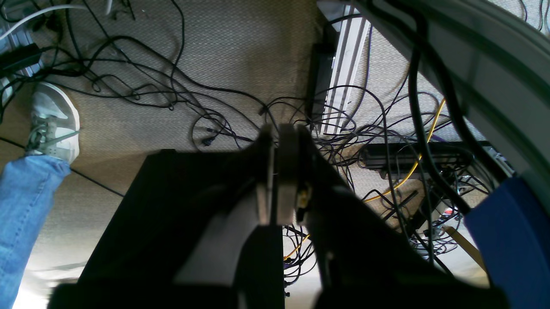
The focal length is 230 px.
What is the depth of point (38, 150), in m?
0.658
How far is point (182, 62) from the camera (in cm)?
59.6
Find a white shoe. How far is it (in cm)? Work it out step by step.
Location: (54, 114)
Edges: (52, 156), (60, 89)
Apparent span = √((60 − 52)² + (156 − 89)²) = 67 px
Physical span ≈ 20.0 cm
Depth = focal length × physical span ÷ apparent span = 230 × 20.0 ÷ 67 = 68.7 cm
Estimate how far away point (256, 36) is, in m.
0.551
